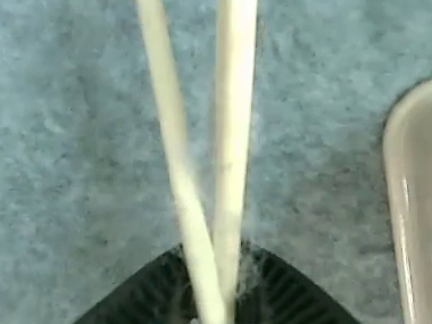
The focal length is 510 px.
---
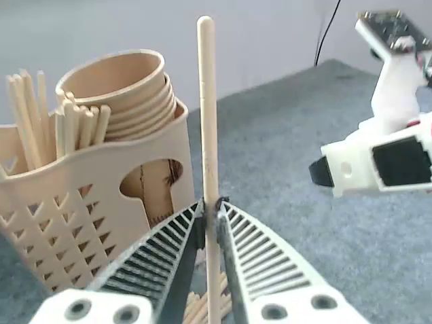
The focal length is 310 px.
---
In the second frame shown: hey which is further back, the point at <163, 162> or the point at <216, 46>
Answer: the point at <216, 46>
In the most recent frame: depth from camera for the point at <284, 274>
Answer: 88 mm
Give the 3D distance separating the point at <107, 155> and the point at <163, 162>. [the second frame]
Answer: 46 mm
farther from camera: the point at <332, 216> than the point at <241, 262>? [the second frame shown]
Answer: yes
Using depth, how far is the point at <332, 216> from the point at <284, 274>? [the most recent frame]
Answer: 289 mm
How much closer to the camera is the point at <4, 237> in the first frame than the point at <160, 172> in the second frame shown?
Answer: 78 mm
